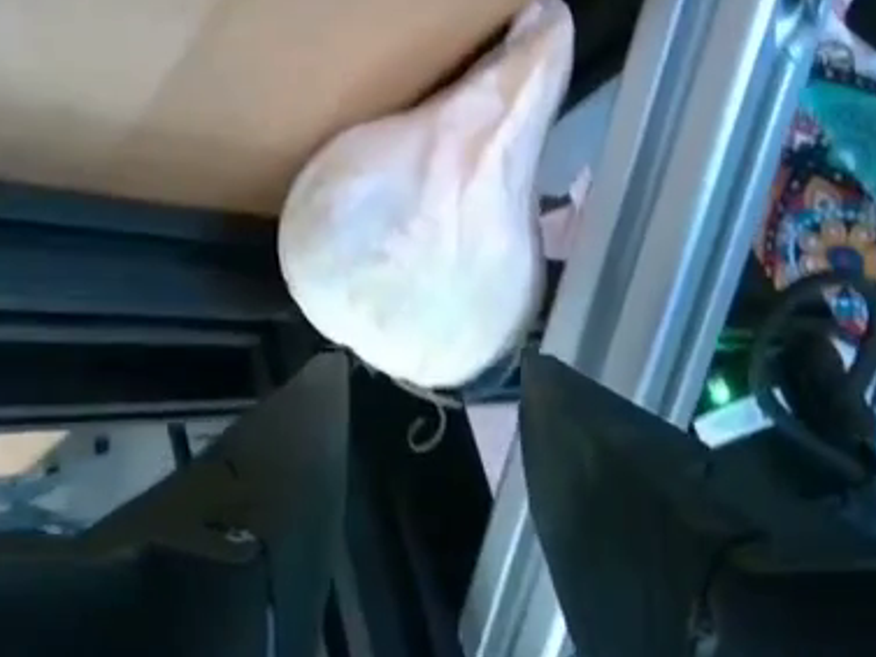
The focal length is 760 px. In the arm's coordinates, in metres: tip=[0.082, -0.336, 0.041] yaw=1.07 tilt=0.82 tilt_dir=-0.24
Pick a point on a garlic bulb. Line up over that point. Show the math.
Garlic bulb: pixel (419, 244)
Going straight down, the gripper lands at: (319, 102)
Error right in the image ≈ 0.011 m
Error up in the image ≈ -0.009 m
Image right, in the arm's axes = (cos(yaw), sin(yaw)) = (cos(1.07), sin(1.07)) = (0.480, 0.877)
Image up, in the arm's axes = (-sin(yaw), cos(yaw)) = (-0.877, 0.480)
Move = error right × image right + error up × image up = 0.011 × (0.480, 0.877) + (-0.009) × (-0.877, 0.480) = (0.013, 0.005) m
Target = tip + move = (0.082, -0.336) + (0.013, 0.005) = (0.095, -0.331) m
Distance to move = √(0.013² + 0.005²) = 0.014 m
Lined up before the move (within 0.02 m)? 0.014 < 0.02, so yes
